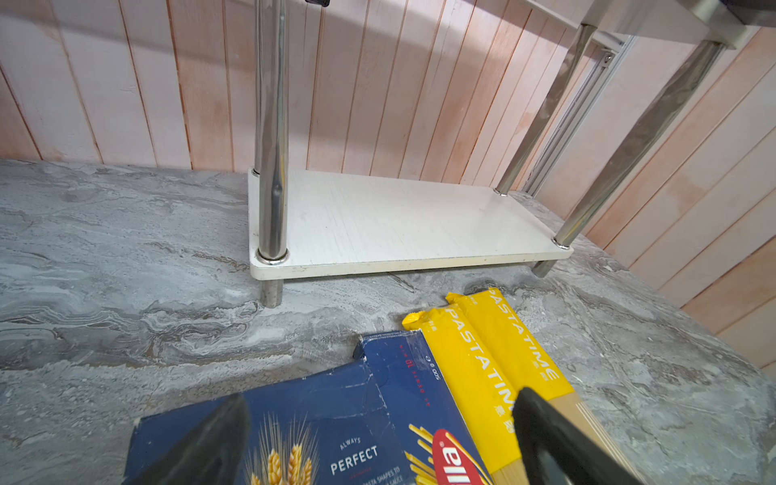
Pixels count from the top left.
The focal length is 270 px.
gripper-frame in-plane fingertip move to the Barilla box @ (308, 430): 42 millimetres to the left, then 71 millimetres down.
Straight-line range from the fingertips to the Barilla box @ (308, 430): 89 millimetres.
